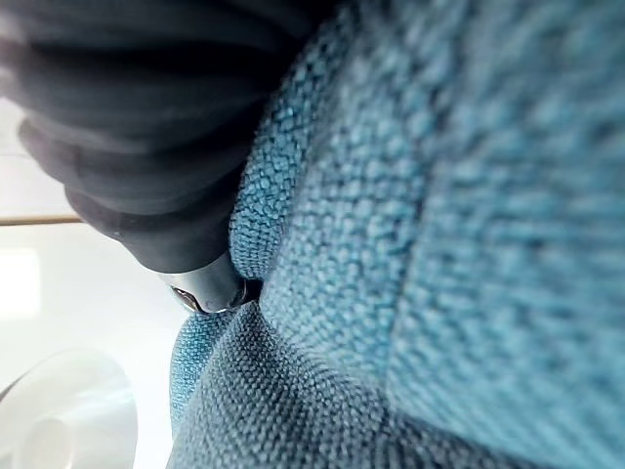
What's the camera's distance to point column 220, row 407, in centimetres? I'd estimate 6.3 centimetres.
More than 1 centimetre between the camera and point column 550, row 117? Yes
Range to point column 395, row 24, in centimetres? It's roughly 3.0 centimetres from the lens.
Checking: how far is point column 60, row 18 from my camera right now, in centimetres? It's about 3.4 centimetres away.
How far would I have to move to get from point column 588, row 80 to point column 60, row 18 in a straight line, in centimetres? Looks like 5.4 centimetres.
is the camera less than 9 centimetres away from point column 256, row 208 Yes
